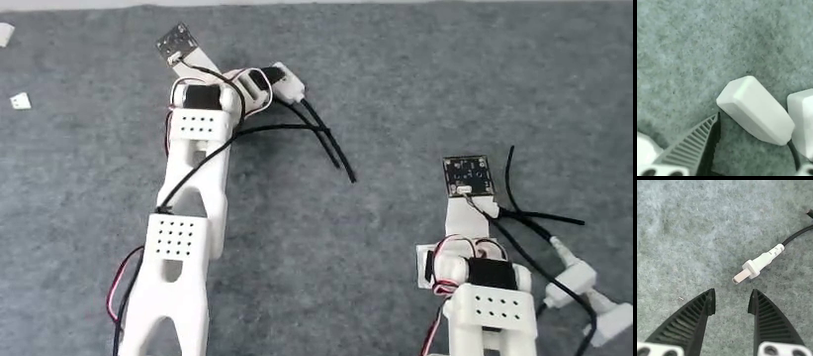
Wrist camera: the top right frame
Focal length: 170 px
(1) How far away from the viewer does the spot at pixel column 677, row 66 sit in centimetres? Roughly is fine. Format: JSON
Solution: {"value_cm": 13}
(2) Estimate how far the spot at pixel column 677, row 66 lies from the spot at pixel column 714, row 105 in the physical scene. Answer in centimetres. Roughly is fine. Format: JSON
Solution: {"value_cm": 4}
(3) What's the distance to the spot at pixel column 676, row 67 from the camera position in centimetres? Roughly is fine. Format: JSON
Solution: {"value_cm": 12}
